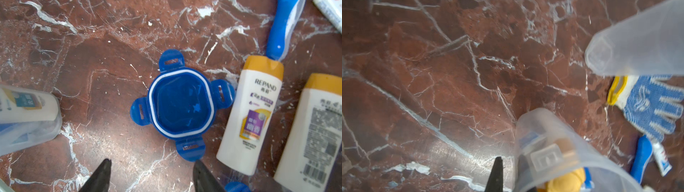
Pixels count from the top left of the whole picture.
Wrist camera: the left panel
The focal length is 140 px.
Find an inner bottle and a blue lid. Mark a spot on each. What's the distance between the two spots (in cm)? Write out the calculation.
Inner bottle: at (9, 102), depth ≈ 14.0 cm
Blue lid: at (182, 100), depth ≈ 18.2 cm
Offset across the image ≈ 18.3 cm
Depth offset = 18.2 − 14.0 = 4.2 cm
Distance = √(offset across the image² + depth offset²) = √(18.3² + 4.2²) = 18.8 cm
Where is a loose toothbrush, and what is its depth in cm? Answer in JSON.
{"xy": [286, 20], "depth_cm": 16.6}
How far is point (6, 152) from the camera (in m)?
0.138
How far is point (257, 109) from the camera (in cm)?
14.7
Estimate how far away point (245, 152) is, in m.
0.142
